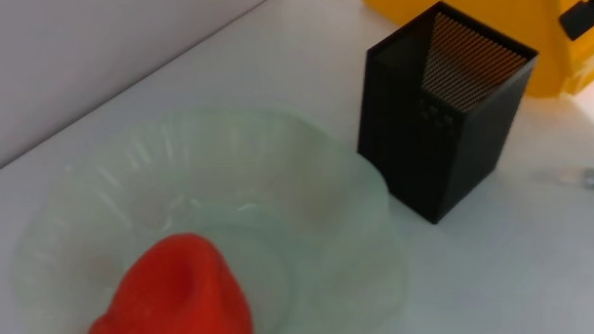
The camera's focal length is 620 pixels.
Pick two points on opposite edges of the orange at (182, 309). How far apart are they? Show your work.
Actual span ≈ 7.9 cm
Edge pixels: (108, 309), (249, 309)
Span in the image = 249 − 108 = 141 px
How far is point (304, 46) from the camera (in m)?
0.54
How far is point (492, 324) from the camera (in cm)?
37.1
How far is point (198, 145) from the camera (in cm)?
41.8
